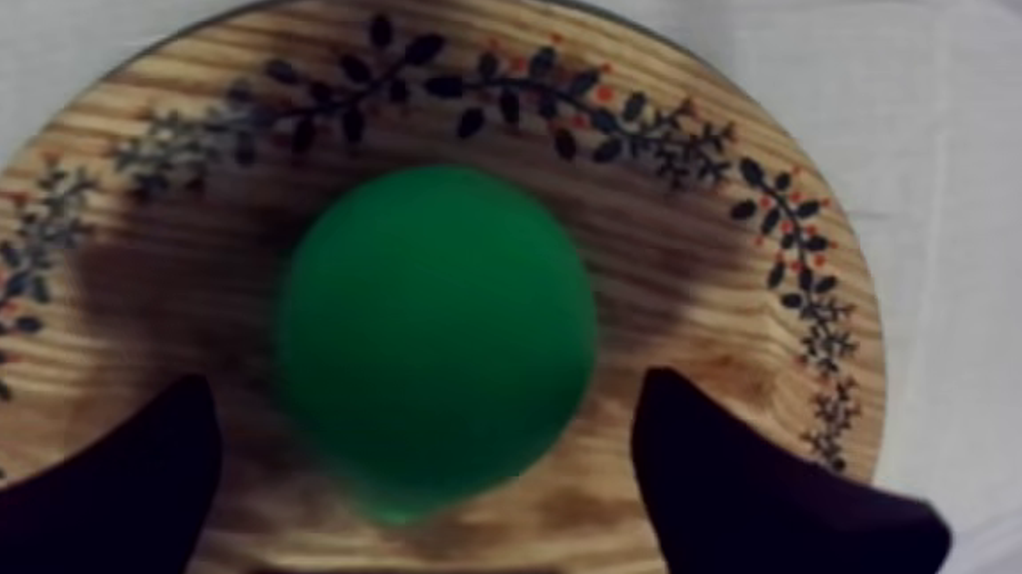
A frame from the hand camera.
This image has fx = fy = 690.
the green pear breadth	6.3 cm
